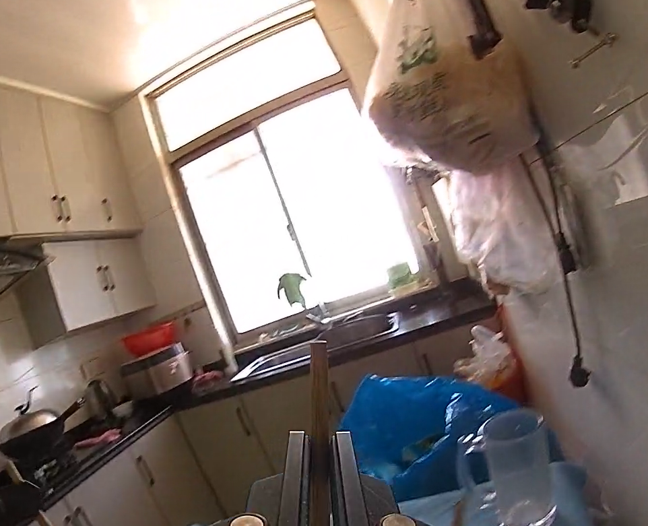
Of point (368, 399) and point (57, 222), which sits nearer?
point (368, 399)

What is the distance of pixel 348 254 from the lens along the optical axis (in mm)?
2136

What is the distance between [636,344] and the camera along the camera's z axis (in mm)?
391

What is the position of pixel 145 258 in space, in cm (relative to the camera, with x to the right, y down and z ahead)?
(-103.1, -5.5, 226.0)

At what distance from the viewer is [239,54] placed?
87.67 inches

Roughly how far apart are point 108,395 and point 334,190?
1.547m

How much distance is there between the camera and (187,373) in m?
1.765

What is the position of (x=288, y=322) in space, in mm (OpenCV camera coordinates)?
(-192, 324, 2227)

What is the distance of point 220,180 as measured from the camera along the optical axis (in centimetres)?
227.8

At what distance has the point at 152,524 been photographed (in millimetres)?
1237

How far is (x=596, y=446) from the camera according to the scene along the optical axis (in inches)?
22.94

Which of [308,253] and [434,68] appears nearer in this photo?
[434,68]

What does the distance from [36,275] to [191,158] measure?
3.670 ft

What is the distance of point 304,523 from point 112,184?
239.8cm

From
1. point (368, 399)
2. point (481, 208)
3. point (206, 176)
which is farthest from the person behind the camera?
point (206, 176)

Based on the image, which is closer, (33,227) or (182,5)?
(33,227)

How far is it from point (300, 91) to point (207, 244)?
100.6 centimetres

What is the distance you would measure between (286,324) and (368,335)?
2.424 feet

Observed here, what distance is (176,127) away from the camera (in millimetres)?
2330

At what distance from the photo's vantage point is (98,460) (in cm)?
115.7

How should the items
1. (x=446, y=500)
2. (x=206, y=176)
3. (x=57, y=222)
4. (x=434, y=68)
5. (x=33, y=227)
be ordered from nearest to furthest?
1. (x=434, y=68)
2. (x=446, y=500)
3. (x=33, y=227)
4. (x=57, y=222)
5. (x=206, y=176)

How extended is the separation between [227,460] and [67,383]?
3.013 ft

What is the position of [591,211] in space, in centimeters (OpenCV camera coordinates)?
(33.2, -7.9, 43.9)
